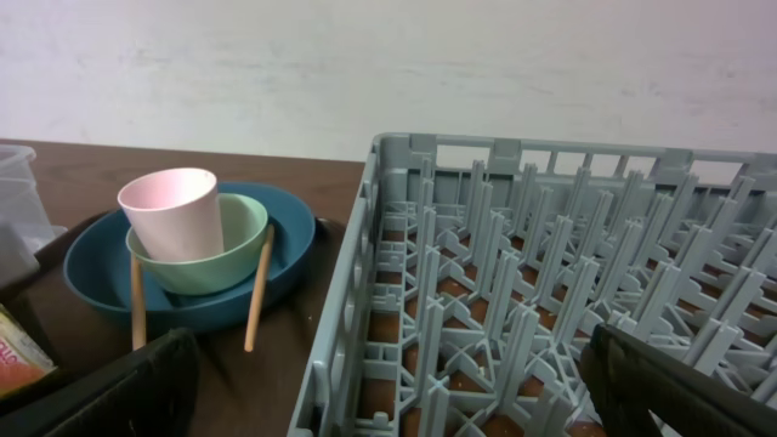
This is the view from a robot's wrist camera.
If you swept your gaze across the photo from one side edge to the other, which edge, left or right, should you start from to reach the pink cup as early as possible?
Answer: Left
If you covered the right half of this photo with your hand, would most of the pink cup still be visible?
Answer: Yes
